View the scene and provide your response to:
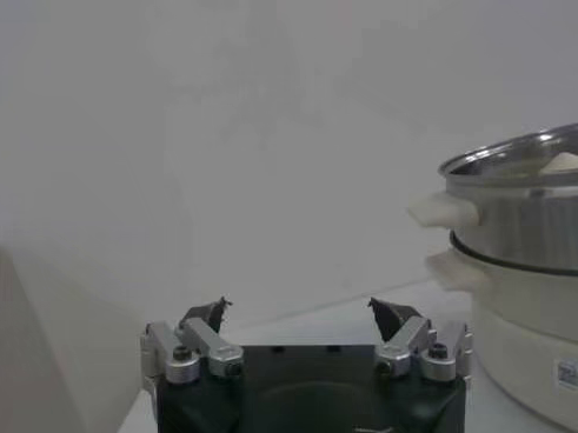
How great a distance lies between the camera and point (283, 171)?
0.650m

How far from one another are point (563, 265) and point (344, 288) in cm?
43.8

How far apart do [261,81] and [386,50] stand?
0.205 meters

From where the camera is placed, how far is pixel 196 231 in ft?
2.182

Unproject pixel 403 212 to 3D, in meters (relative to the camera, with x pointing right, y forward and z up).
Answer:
(0.197, 0.674, 0.007)

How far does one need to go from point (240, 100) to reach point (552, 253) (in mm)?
486

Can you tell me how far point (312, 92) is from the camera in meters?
0.628

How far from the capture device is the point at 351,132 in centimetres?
64.3

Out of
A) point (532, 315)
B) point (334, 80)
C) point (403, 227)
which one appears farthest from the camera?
point (403, 227)

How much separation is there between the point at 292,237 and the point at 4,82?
1.747 ft

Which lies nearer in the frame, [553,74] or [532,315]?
[532,315]

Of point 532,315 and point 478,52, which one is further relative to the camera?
point 478,52

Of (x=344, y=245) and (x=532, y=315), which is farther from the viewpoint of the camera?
(x=344, y=245)

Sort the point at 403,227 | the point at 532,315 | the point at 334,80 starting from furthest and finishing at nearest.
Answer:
the point at 403,227, the point at 334,80, the point at 532,315

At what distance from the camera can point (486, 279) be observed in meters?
0.343

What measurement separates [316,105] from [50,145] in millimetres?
445

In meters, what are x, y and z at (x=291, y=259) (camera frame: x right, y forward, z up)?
(0.004, 0.681, -0.075)

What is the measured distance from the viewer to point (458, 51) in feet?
2.059

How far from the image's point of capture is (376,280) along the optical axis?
0.695 metres

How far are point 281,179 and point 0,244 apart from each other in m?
0.506

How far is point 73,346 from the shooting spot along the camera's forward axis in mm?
704

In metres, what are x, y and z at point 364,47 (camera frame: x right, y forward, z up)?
(0.120, 0.618, 0.268)

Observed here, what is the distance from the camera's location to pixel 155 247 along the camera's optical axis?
66.9 cm
